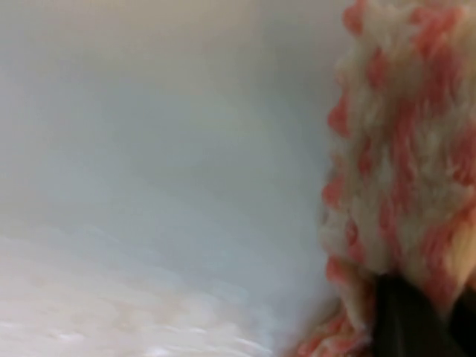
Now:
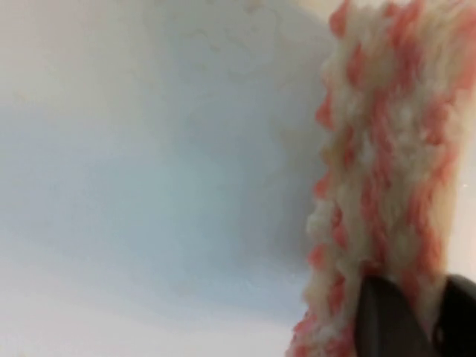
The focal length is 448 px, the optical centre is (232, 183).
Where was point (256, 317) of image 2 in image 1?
out of view
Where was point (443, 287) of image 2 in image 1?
on the gripper
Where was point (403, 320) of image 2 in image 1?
on the gripper
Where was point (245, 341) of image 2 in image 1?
out of view
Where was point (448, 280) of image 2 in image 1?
on the gripper
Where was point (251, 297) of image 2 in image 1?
out of view
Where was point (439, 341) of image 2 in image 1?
on the gripper
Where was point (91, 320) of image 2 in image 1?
out of view
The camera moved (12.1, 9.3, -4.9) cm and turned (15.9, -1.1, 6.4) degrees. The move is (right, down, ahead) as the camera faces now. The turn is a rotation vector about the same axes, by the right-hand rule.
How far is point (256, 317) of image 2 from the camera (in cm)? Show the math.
Match in image 1: out of view, so can't triangulate
Depth ≈ 17.1 cm
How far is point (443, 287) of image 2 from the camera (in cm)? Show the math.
Match in image 1: it moves with the camera, so can't triangulate
Depth ≈ 10.8 cm
